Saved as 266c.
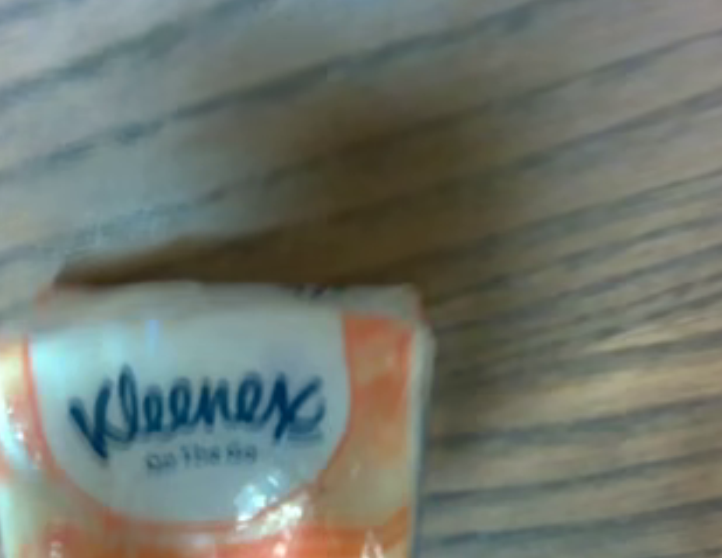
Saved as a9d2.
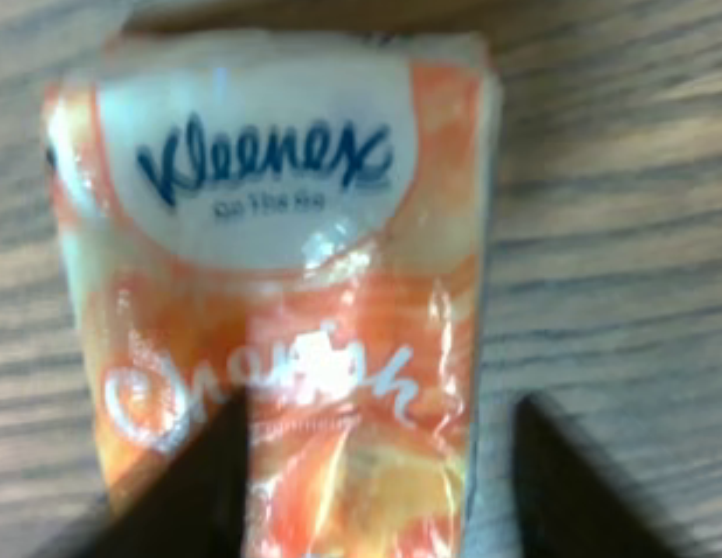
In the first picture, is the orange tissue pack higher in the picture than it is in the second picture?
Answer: No.
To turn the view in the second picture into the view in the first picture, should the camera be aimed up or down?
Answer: Up.
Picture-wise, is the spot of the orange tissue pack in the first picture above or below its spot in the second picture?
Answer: Below.
